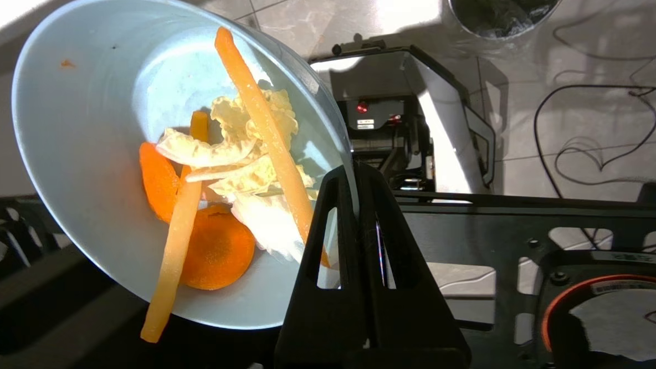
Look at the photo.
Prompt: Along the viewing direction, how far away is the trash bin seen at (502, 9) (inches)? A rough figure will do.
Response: The camera is 27 inches from the trash bin seen at (502, 9).

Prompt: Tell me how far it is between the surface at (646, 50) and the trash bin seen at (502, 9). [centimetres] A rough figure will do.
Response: Roughly 48 centimetres in a straight line.

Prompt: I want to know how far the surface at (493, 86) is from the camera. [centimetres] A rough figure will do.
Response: 103 centimetres or so.

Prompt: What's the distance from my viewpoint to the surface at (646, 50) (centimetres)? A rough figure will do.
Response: 88 centimetres, roughly.

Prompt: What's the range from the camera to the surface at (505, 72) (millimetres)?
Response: Depth: 1007 millimetres.

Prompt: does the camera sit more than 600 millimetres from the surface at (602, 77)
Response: Yes

